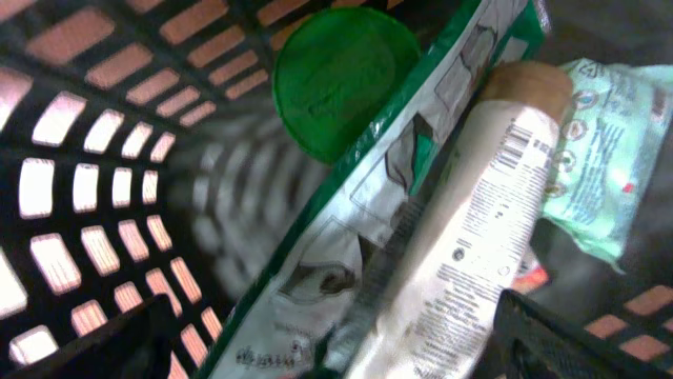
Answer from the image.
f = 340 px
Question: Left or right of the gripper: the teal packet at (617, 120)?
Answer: Right for the teal packet at (617, 120).

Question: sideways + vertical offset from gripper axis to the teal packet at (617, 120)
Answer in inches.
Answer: Shift 6.2 inches right and 0.9 inches up.

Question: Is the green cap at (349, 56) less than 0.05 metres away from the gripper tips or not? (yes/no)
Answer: no

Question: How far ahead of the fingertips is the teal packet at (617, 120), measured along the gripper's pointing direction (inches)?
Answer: Estimated 4.7 inches.

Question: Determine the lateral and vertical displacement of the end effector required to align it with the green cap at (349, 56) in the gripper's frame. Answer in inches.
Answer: The gripper should go 0.2 inches right and 2.4 inches up.

